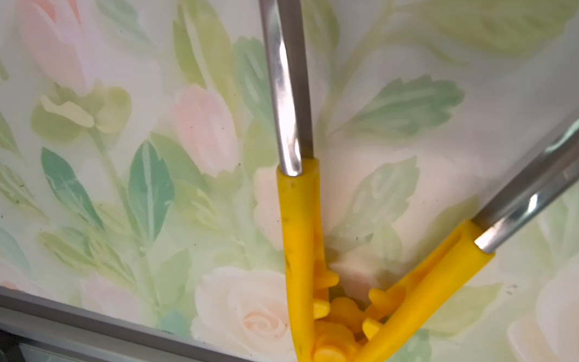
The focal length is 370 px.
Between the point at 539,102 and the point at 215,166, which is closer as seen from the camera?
the point at 539,102

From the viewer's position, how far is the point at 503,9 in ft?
0.352

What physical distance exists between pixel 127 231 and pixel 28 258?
0.087 m

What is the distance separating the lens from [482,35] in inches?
4.44

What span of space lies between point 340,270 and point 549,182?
0.099m

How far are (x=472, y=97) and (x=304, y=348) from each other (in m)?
0.124

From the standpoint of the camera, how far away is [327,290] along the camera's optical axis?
0.563 ft

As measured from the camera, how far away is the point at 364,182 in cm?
15.2

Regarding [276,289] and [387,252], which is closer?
[387,252]

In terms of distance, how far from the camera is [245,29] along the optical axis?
0.148 m

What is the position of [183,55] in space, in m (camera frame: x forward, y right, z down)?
(0.164, -0.042, -0.049)

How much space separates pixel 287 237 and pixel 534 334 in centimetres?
11.8

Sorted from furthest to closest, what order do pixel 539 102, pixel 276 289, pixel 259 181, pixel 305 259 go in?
1. pixel 276 289
2. pixel 259 181
3. pixel 305 259
4. pixel 539 102

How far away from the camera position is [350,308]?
174mm

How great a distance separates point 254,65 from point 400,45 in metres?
0.059

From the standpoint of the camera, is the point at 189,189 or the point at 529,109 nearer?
the point at 529,109

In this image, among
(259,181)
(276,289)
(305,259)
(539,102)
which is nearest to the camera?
(539,102)

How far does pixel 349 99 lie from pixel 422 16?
0.128 ft

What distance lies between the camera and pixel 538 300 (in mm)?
139

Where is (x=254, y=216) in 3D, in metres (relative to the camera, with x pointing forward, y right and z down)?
(0.183, -0.015, 0.016)

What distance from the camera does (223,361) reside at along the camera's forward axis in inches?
9.65

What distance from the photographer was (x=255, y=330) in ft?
0.708

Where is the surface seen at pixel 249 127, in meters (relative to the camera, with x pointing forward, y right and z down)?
(0.165, -0.015, -0.022)
